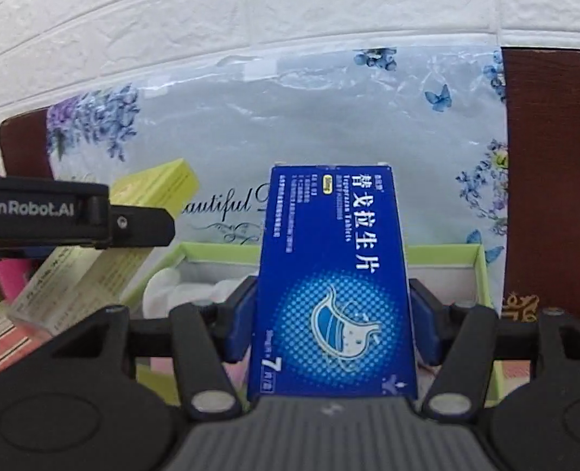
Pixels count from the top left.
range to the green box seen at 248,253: 0.361 m.
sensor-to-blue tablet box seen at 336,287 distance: 0.120 m.
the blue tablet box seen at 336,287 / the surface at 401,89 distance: 0.200 m.
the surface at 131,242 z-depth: 0.168 m.
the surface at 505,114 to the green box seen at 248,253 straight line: 0.242 m.
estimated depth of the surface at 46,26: 0.377 m.
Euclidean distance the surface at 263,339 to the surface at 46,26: 0.480 m.
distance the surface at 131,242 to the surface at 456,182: 0.229 m.
